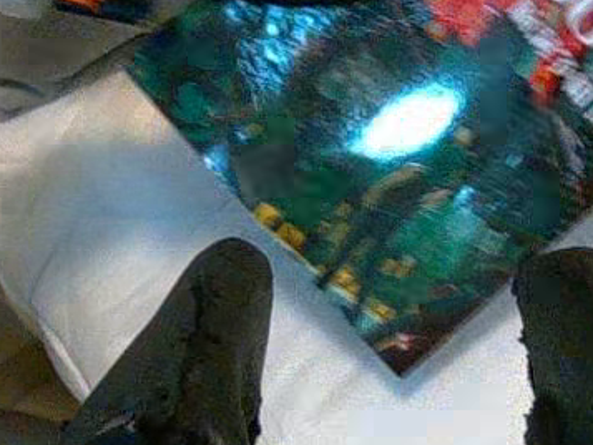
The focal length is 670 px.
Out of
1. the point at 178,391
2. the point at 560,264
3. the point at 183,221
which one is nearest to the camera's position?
the point at 178,391

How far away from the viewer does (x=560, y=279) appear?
3.46 inches

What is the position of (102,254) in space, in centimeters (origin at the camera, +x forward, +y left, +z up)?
(33.3, 9.4, -1.6)

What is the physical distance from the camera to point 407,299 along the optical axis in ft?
0.74

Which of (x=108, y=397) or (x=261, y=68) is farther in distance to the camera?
(x=261, y=68)

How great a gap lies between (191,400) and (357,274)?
0.533 ft

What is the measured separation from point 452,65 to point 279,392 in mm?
142

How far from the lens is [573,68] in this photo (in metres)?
0.21

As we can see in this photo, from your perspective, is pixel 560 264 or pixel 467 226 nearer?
pixel 560 264

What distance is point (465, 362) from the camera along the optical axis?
248mm

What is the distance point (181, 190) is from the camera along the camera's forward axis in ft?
1.07

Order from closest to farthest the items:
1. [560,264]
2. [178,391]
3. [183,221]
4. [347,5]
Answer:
[178,391]
[560,264]
[347,5]
[183,221]

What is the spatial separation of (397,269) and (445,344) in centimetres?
4.8

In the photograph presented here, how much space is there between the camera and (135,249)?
0.32 meters

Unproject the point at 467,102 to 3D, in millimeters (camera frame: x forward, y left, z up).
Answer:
(218, -57, 40)

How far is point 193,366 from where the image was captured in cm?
7.1

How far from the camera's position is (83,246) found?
340mm

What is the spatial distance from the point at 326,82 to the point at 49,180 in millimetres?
201

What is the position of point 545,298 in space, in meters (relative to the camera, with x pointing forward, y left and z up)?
(0.089, -0.034, -0.010)

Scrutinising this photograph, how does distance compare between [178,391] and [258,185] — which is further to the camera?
[258,185]

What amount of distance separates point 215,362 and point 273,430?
0.659 feet

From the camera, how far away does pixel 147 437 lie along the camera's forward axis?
63 millimetres

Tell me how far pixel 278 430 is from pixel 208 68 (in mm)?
139
